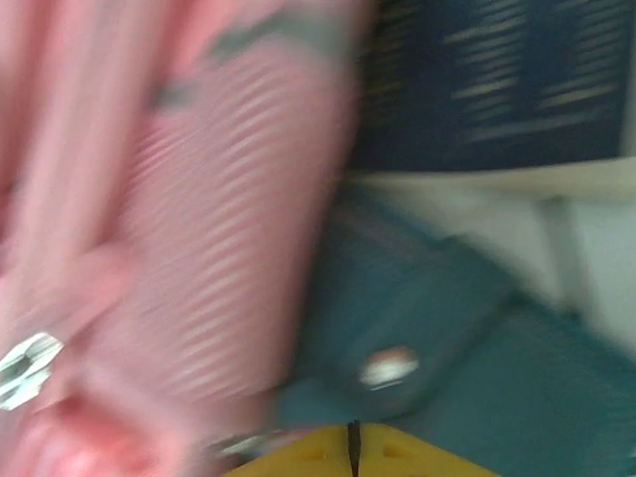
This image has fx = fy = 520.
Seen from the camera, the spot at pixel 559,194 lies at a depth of 0.13 m.
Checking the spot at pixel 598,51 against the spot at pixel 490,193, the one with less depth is the spot at pixel 598,51.
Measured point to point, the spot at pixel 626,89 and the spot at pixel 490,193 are 0.04 m apart.
